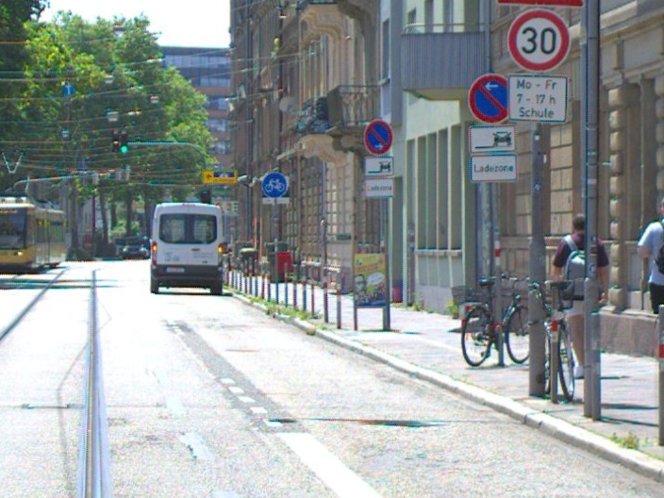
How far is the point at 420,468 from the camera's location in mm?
21468

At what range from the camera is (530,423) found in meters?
27.0

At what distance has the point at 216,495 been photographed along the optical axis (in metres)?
18.7

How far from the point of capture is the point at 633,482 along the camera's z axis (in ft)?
67.9

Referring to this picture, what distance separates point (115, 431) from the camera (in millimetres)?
24757

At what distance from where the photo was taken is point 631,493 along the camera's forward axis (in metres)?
19.9

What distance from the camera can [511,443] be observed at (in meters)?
24.5

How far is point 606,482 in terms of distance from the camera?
2071cm
